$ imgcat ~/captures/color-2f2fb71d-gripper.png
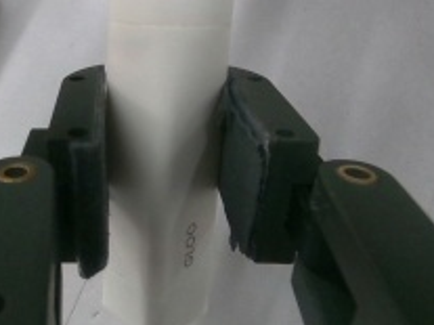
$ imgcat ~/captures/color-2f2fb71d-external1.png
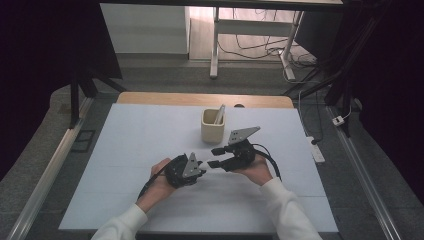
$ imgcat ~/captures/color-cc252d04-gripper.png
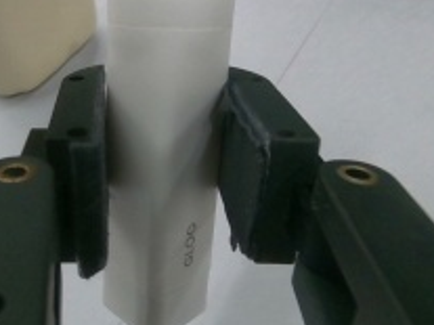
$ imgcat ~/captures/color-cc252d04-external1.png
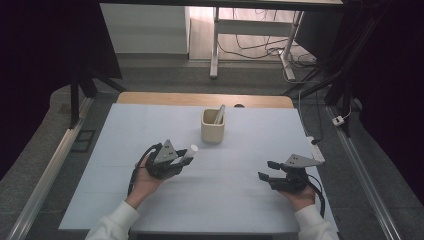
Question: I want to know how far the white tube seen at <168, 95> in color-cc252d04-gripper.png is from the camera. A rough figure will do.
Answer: Approximately 4 in.

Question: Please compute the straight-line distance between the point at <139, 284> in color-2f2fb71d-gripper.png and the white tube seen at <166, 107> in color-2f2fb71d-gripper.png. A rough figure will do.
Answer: Approximately 2 in.

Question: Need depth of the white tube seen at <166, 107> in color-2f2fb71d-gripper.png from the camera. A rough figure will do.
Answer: Approximately 4 in.

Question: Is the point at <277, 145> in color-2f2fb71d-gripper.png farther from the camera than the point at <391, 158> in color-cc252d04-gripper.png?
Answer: No.

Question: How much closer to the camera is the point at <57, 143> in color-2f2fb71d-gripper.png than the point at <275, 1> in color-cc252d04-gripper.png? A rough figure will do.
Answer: 8 in.

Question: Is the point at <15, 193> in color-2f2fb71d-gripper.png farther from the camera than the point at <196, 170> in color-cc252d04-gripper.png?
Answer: No.

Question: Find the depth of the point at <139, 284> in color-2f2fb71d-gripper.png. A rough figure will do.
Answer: Approximately 5 in.

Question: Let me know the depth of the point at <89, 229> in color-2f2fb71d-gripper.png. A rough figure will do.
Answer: Approximately 3 in.

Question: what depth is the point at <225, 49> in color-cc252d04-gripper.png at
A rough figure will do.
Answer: Approximately 4 in.

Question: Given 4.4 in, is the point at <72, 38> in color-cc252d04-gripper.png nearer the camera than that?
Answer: No.

